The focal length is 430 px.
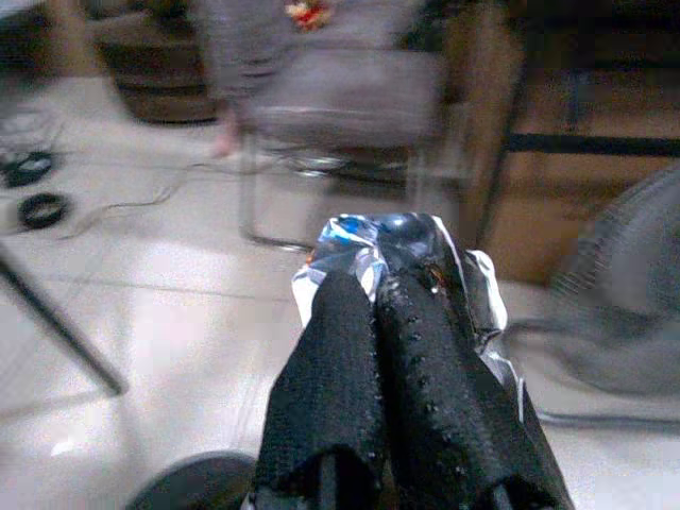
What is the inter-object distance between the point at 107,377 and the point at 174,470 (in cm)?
38.4

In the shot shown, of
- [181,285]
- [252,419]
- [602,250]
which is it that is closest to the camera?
[602,250]

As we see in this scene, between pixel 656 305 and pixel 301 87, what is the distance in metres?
0.77

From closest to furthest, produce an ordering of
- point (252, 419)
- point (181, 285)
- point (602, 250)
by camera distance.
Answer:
1. point (602, 250)
2. point (252, 419)
3. point (181, 285)

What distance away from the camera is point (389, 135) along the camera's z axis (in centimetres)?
86.0

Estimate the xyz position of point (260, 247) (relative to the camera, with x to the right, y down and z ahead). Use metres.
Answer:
(-0.221, -0.011, 1.182)

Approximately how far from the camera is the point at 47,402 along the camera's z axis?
0.89 m

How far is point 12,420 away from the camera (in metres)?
0.86

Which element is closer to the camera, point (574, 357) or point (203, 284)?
point (574, 357)

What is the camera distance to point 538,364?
2.980 feet

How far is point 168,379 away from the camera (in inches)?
35.84

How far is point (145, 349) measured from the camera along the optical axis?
0.96 meters

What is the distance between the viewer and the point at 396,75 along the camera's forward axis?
3.147 feet

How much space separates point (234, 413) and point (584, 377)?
652 mm

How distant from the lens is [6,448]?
0.83 meters

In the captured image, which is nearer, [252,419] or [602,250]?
[602,250]

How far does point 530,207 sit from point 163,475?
2.639ft

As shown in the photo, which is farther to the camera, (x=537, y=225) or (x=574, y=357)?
(x=537, y=225)

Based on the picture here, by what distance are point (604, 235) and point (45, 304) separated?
852 mm

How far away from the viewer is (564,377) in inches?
35.02

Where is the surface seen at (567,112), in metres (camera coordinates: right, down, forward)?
(0.348, -0.214, 0.658)

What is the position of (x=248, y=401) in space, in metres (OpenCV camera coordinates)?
(-0.190, 0.307, 0.877)

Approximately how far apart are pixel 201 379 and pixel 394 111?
687 millimetres
